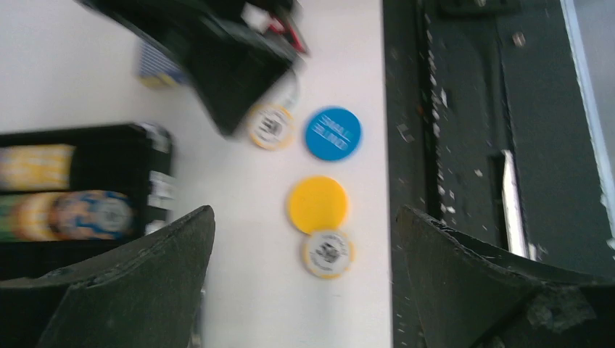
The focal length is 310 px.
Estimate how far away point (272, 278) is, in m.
0.251
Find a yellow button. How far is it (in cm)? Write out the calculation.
Position in the image: (319, 199)
Opposite edges: (287, 209), (346, 199)
Size in pixels = sqrt((346 - 287)**2 + (209 - 199)**2) = 60 px
Real size ~ 5.0 cm
Distance = focal length * real size / size in pixels = 310 * 5.0 / 60 = 25.8 cm
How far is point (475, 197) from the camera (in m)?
0.247
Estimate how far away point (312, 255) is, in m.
0.250
